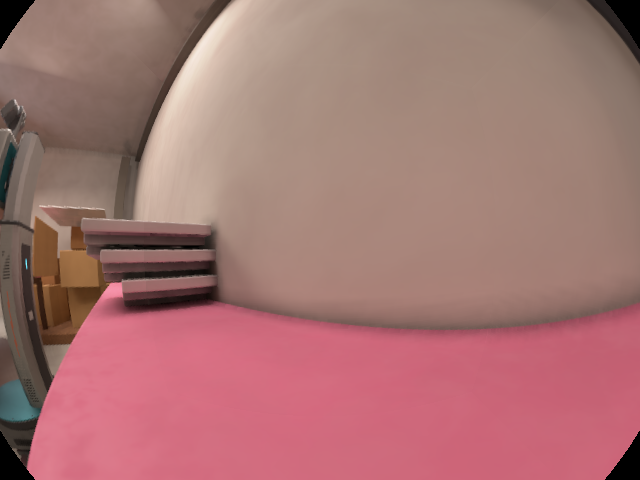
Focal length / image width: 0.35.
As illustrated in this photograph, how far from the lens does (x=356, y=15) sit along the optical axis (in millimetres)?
276

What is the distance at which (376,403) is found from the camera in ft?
0.356

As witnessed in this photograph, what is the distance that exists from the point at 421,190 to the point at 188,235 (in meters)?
0.528

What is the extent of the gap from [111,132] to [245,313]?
4226 mm

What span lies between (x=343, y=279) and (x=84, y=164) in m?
5.025

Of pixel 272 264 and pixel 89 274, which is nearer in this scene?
pixel 272 264

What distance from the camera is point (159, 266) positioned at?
45.5 centimetres

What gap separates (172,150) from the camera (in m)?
1.001

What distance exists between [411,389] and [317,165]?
0.307m

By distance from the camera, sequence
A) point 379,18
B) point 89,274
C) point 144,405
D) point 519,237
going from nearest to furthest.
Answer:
point 144,405, point 519,237, point 379,18, point 89,274

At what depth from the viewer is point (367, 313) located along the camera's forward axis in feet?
0.893

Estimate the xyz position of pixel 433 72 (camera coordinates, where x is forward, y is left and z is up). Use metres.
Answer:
(0.209, -0.148, 0.219)

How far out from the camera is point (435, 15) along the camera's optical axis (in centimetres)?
18.7

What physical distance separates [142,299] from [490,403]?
66.8 cm

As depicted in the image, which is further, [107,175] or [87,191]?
[107,175]

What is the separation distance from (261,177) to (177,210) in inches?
24.59

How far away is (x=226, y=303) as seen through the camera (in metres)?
0.505

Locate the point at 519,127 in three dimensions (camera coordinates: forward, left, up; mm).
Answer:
(152, -216, 122)

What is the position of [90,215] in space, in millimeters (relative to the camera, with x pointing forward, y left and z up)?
(1771, 2922, 312)

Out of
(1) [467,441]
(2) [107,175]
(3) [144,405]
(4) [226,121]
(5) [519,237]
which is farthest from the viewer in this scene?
(2) [107,175]

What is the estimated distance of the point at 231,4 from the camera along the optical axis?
0.872 metres

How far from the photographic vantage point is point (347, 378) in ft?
0.479

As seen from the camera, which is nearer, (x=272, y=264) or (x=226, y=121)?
(x=272, y=264)
